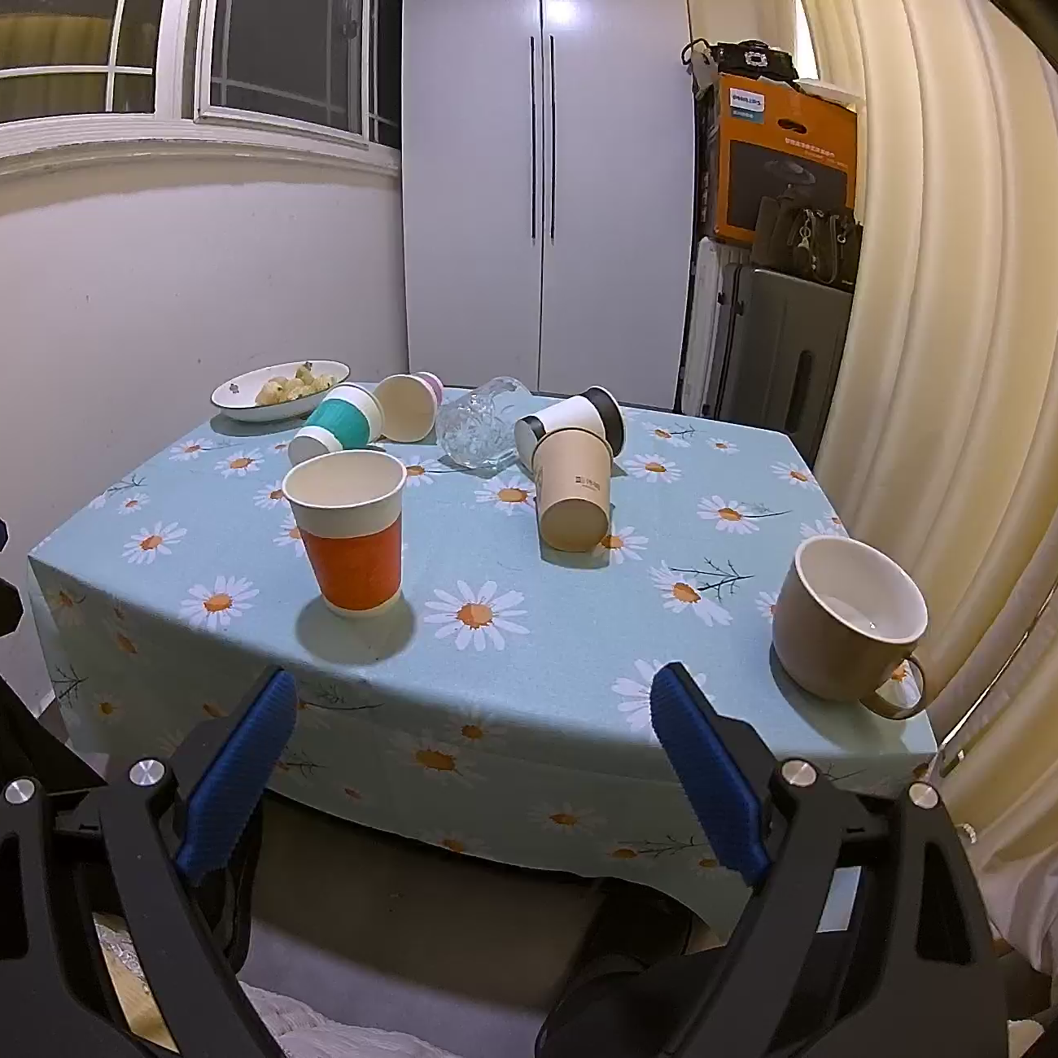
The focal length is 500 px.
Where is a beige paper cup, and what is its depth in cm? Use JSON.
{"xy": [574, 497], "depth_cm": 34.6}
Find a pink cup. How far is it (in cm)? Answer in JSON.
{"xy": [408, 405], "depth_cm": 52.5}
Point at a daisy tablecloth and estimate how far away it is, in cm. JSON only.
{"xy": [558, 652], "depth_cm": 29.5}
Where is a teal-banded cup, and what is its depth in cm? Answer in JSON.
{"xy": [338, 428], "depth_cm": 45.9}
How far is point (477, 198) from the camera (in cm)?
142.7
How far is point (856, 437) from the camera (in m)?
0.971
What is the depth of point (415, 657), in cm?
29.4
